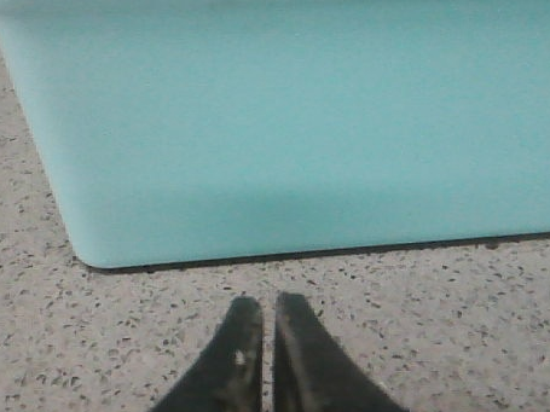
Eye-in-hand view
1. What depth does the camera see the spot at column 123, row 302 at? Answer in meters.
I'd say 0.183 meters.
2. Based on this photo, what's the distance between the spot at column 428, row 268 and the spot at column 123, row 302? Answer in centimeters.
About 10.0 centimeters, straight-line.
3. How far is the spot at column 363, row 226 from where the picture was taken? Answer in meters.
It's about 0.194 meters away.
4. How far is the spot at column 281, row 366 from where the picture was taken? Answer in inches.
Maybe 3.8 inches.
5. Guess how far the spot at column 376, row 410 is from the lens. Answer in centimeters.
Roughly 7.2 centimeters.
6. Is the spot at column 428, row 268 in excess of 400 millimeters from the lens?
No
